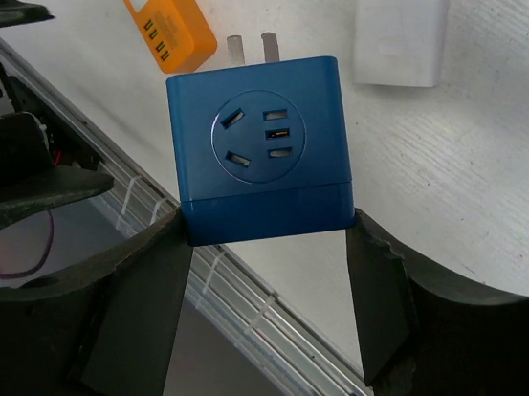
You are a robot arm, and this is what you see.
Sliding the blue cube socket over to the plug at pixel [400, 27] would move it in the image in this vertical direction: up.
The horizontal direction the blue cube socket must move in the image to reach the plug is right.
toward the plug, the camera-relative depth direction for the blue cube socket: farther
